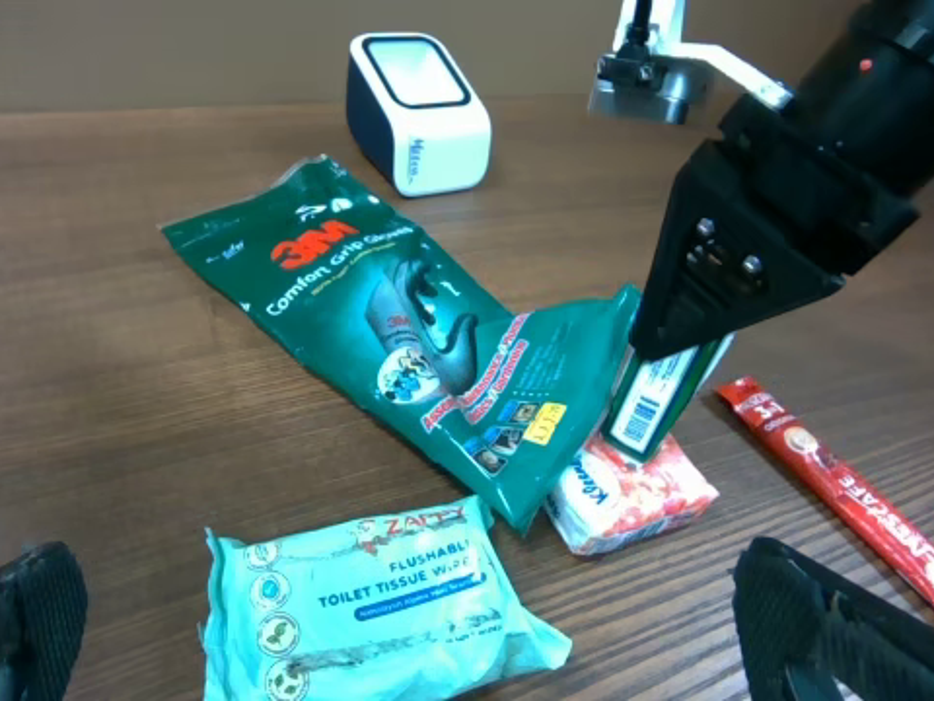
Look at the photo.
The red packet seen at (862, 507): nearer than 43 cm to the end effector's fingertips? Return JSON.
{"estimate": true}
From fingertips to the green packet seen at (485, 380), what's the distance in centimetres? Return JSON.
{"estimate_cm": 23.6}
